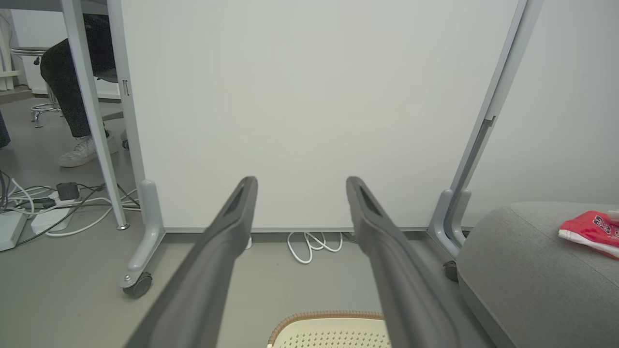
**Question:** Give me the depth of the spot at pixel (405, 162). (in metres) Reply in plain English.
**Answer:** The depth of the spot at pixel (405, 162) is 0.738m.

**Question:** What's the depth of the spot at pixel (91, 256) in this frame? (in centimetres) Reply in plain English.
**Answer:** From where the picture was taken, the spot at pixel (91, 256) is about 68.8cm away.

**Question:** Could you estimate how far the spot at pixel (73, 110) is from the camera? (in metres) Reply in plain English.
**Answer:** The distance from the camera to the spot at pixel (73, 110) is 1.107m.

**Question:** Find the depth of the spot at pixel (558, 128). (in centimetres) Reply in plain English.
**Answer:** The z-distance from the camera to the spot at pixel (558, 128) is 75.0cm.

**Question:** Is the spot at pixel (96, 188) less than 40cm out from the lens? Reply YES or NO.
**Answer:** NO

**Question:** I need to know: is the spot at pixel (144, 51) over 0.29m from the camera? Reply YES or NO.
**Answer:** YES

